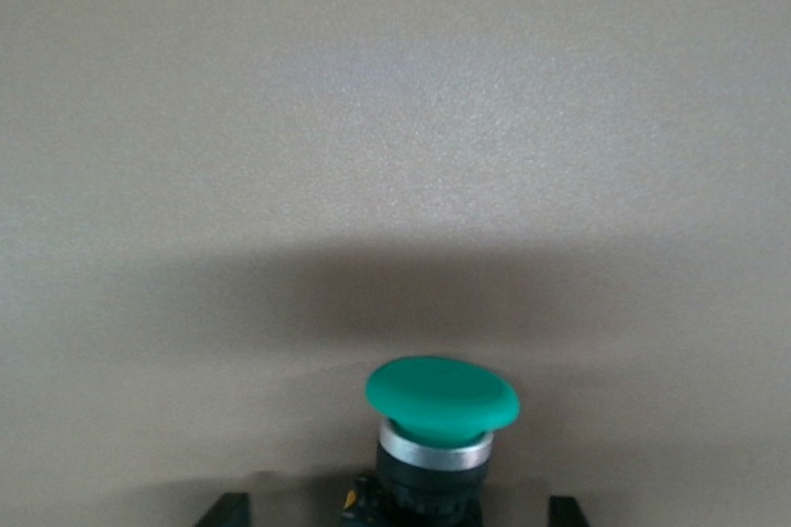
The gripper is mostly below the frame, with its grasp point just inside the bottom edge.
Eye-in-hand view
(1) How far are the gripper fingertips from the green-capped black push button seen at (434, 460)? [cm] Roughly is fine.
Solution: 5
